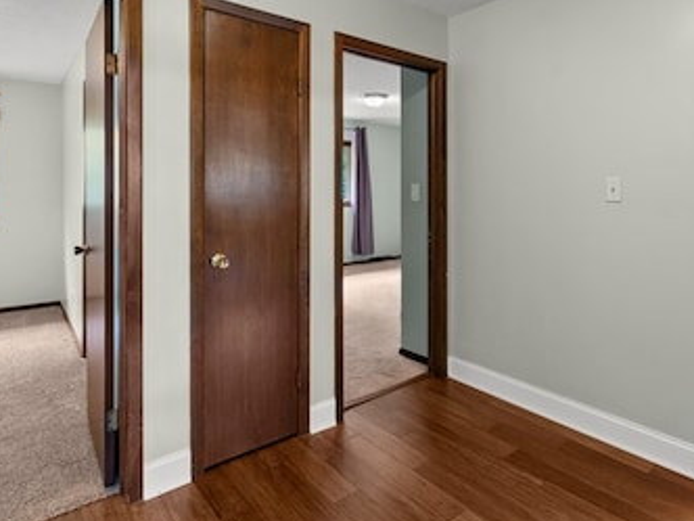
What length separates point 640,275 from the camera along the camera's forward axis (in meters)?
2.19

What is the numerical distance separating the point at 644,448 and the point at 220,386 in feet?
6.50

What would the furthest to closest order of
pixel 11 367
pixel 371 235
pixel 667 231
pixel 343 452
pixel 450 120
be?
pixel 371 235 → pixel 11 367 → pixel 450 120 → pixel 343 452 → pixel 667 231

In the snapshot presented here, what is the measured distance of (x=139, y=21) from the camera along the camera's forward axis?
1.99m

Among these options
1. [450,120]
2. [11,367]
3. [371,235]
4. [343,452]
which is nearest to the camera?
[343,452]

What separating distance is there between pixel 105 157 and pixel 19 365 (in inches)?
97.9

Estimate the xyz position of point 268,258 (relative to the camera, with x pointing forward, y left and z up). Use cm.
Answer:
(249, 36, 4)

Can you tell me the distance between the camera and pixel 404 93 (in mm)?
3378

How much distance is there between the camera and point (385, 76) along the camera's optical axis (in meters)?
4.93

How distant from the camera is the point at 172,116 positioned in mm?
2121

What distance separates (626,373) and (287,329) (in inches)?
65.9

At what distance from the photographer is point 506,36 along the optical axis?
2.66 metres

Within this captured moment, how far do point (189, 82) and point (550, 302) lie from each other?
2106 mm

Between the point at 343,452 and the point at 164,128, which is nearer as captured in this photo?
the point at 164,128

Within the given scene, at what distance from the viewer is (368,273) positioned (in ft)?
24.8

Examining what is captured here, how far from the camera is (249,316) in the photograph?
97.5 inches

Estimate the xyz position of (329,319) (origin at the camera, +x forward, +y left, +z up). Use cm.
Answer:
(273, 7, -28)

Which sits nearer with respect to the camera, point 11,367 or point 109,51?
point 109,51

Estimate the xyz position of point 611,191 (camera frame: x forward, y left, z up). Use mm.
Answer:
(2243, -1308, 345)

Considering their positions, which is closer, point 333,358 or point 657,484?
point 657,484

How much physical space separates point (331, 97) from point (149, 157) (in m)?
0.96

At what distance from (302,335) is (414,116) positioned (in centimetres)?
171

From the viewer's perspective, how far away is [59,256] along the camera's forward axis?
19.1 feet
